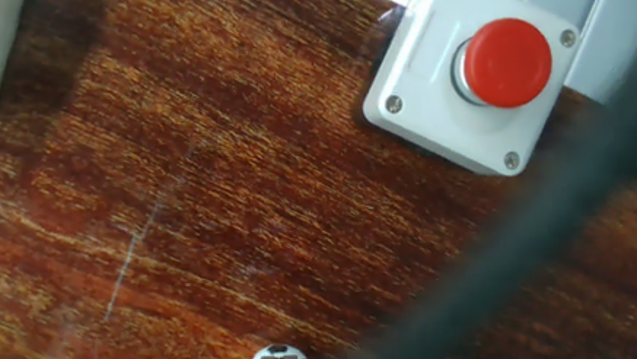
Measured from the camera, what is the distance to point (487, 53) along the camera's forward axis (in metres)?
0.260

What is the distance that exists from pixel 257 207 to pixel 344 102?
73mm

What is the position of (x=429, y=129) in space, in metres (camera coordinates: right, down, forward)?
(0.048, -0.022, 0.288)

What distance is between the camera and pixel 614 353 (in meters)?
0.379

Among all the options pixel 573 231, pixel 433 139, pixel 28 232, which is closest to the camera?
pixel 433 139

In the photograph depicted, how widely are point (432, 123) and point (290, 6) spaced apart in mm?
108

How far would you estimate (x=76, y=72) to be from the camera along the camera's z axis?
0.330 m

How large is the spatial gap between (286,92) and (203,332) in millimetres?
134

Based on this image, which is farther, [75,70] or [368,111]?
[75,70]

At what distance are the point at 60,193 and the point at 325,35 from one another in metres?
0.160

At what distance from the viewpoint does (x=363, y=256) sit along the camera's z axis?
0.356 metres

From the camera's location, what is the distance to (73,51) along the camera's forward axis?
330mm

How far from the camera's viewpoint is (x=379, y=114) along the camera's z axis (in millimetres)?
288

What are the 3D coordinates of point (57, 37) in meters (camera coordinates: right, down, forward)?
(-0.131, -0.072, 0.328)

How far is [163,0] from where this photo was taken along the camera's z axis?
33.6 centimetres

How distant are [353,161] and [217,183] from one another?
7.3cm

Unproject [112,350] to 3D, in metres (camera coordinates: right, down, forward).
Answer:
(-0.107, 0.089, 0.337)

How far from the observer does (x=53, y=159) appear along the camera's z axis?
13.00 inches

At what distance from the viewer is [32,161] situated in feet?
1.078

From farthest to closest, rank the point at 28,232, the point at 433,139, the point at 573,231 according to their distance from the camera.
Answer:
the point at 573,231
the point at 28,232
the point at 433,139

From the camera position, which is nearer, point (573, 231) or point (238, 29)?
point (238, 29)

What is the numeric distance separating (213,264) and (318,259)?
56mm
